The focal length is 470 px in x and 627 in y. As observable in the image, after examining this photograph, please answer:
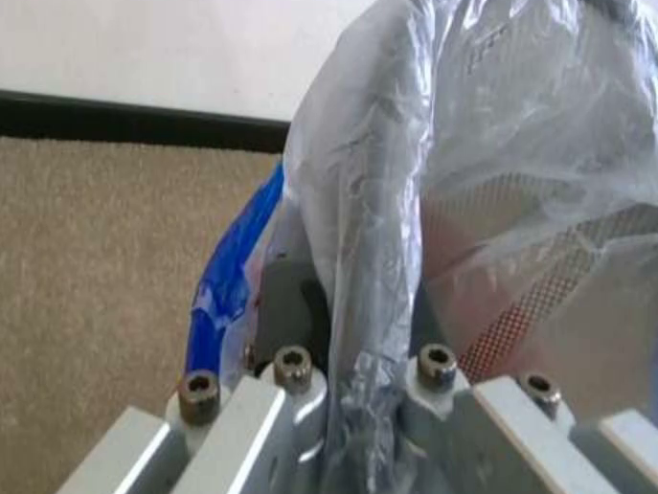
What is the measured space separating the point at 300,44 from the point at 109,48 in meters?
0.252

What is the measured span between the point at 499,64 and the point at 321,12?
0.526m

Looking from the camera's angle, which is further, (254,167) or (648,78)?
(254,167)

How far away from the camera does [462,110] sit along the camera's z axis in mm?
160

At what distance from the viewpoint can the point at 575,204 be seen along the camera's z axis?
0.631ft

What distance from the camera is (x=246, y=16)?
59.8cm

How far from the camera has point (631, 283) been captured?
203mm

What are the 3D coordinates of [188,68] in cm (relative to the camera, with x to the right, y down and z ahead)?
(-18.7, -17.8, 60.9)

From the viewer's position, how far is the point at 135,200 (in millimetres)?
604

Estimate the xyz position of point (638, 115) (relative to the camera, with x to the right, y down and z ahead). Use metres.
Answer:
(0.106, -0.034, 0.169)

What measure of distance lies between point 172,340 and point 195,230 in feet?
0.445

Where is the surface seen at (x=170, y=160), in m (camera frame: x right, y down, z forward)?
(-0.230, -0.094, 0.661)

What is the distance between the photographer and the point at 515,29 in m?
0.148

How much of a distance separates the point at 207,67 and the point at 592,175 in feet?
1.752

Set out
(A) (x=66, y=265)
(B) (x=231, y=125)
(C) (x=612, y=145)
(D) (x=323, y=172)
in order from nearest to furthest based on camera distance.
(D) (x=323, y=172) → (C) (x=612, y=145) → (A) (x=66, y=265) → (B) (x=231, y=125)

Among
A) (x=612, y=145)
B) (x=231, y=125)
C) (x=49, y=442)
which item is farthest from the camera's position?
(x=231, y=125)

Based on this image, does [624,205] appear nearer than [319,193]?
No

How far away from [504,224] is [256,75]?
1.714 feet

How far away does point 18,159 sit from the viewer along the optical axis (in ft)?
1.818

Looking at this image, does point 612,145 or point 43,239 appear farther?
point 43,239

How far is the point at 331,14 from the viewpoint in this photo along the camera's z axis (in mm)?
648

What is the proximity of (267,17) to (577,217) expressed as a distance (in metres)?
0.501

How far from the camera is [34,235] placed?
20.39 inches
